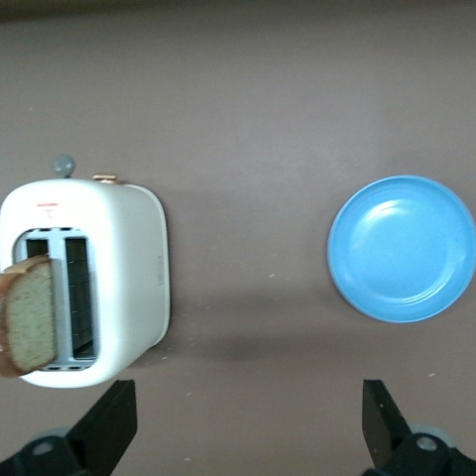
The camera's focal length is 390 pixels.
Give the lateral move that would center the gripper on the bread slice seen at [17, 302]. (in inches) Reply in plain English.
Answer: With respect to the gripper tips, the lateral displacement of the bread slice seen at [17, 302] is 9 in left.
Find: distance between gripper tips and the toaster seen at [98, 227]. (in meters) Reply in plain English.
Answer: From the fingertips, the distance to the toaster seen at [98, 227] comes to 0.29 m.
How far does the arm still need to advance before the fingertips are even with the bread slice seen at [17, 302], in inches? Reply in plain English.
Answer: In the gripper's forward direction, the gap from the tips to the bread slice seen at [17, 302] measures 7 in.
